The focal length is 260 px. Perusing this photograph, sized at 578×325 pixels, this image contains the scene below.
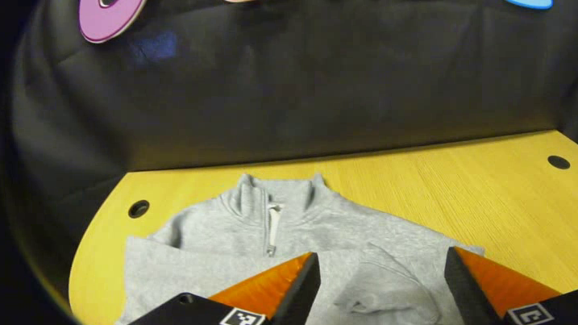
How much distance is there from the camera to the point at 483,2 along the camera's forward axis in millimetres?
257

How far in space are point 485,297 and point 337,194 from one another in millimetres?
289

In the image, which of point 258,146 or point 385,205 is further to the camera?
point 258,146

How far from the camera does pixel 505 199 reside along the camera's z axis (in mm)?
275

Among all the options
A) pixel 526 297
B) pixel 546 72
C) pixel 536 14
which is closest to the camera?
pixel 526 297

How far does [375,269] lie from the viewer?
0.787 ft

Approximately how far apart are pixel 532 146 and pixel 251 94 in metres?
0.57

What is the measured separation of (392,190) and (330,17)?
31.5cm

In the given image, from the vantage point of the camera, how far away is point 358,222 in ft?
1.00

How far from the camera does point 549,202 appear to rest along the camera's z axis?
236mm

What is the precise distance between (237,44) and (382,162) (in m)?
0.33

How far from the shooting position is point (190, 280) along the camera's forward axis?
28.3 centimetres

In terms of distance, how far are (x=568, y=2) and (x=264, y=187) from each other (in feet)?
2.45

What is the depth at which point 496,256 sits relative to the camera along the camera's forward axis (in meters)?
0.21

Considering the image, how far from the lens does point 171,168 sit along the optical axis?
0.53 m

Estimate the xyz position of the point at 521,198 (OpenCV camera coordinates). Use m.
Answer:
(0.335, 0.072, 0.264)

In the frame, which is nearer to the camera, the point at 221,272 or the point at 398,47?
the point at 221,272

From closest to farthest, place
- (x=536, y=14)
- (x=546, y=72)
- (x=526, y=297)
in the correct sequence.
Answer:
(x=526, y=297)
(x=536, y=14)
(x=546, y=72)

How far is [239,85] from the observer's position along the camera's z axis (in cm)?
41.5

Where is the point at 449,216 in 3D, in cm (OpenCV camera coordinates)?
(20.6, 8.7, 28.7)

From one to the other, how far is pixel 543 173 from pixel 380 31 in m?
0.41

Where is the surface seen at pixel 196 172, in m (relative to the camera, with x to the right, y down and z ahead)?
(-0.193, 0.024, 0.507)
